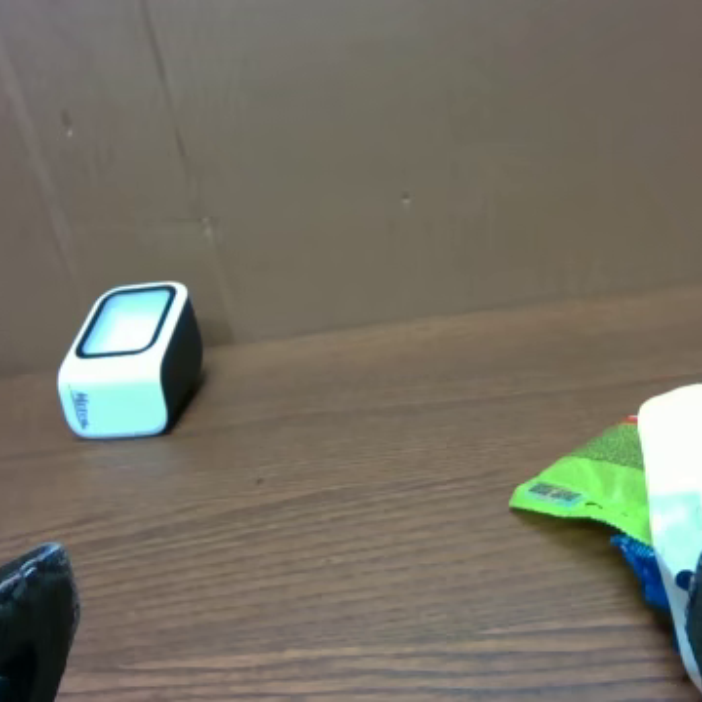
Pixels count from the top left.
Which way should I jog the tool to line it up with the white rounded barcode scanner, left or right?
left
How far does the hand have to reach forward to get level with the white rounded barcode scanner, in inches? Just the number.
14.4
